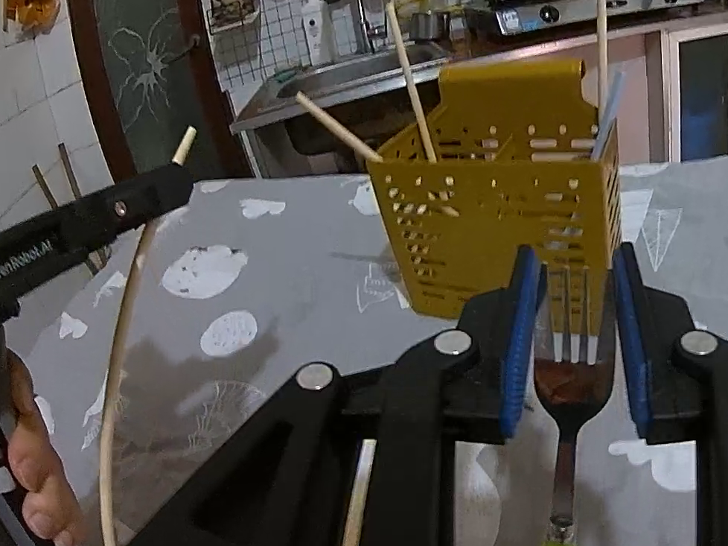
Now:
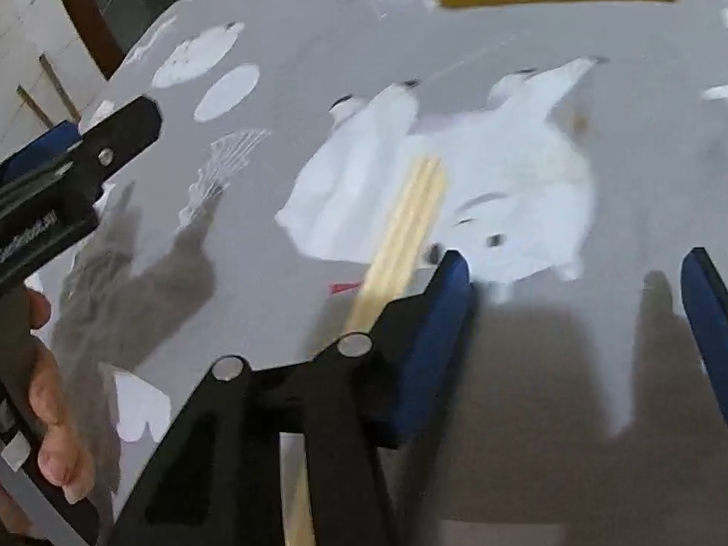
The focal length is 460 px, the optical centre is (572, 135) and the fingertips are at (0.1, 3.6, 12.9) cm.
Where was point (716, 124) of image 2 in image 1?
[611, 478]
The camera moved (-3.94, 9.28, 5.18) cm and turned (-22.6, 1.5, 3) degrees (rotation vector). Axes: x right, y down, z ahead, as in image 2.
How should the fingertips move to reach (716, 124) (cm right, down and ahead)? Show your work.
Same point in image 1: (611, 478)
Lens distortion: too large to triangulate
Estimated depth ≈ 18.5 cm
Right of the camera ≈ 6.0 cm
Down from the camera ≈ -0.5 cm
From the fingertips = (right, down, depth) - fingertips = (6.0, -0.5, 18.5) - (0.1, 3.6, 12.9) = (5.9, -4.1, 5.6) cm
Would the fingertips close on that exact spot? no
